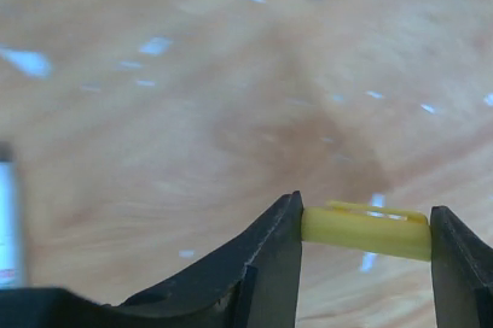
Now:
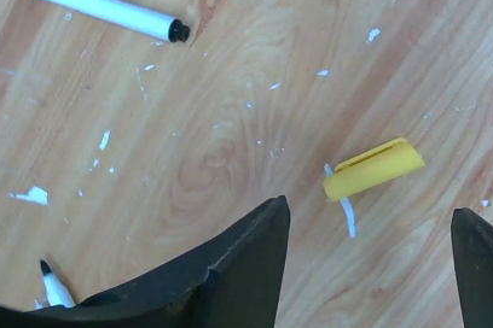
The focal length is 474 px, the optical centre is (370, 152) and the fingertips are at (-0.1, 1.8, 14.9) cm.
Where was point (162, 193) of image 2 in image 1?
[191, 137]
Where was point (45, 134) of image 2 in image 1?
out of view
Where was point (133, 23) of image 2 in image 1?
out of view
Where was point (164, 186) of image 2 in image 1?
[198, 131]
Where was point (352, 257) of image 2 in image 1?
[349, 289]
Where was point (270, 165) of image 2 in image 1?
[322, 168]
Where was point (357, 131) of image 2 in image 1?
[424, 179]
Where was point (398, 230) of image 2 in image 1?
[405, 284]
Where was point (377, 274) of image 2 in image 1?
[365, 313]
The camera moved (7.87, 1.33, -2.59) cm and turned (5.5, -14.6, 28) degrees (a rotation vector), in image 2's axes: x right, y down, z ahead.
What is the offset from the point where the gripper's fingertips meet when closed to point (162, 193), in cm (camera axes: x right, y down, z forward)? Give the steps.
In image 1: (191, 137)
Lens distortion: small
Corrected for the turn = (191, 137) rotated by (-5.5, 14.6, -28) degrees = (338, 234)
Shift in x = 338 - 162 = 176 px
Pixels from centre = 338 - 370 = -32 px
Depth = (focal length * move right - pixels from centre * move ahead) / shift = (474 * 7.87 - (-32) * (-2.59)) / 176 = (3730.38 - 82.88) / 176 = 3647.5 / 176 = 20.7 cm
Right of the camera = (x - centre x) * depth / focal length = (162 - 370) * 20.7 / 474 = -9.1 cm
Down from the camera = (y - centre y) * depth / focal length = (193 - 152) * 20.7 / 474 = 1.8 cm
Offset = (right, down, depth) - fingertips = (-9.1, 1.8, 20.7) - (-0.1, 1.8, 14.9) = (-9.0, 0.0, 5.8) cm
Between the fingers? no
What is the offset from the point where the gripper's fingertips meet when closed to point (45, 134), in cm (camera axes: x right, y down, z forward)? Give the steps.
In image 1: out of view, so can't triangulate
Estimated depth: about 20.5 cm
Right of the camera: about -14.3 cm
Down from the camera: about -0.8 cm
Offset = (right, down, depth) - fingertips = (-14.3, -0.8, 20.5) - (-0.1, 1.8, 14.9) = (-14.2, -2.6, 5.6) cm
Between the fingers? no
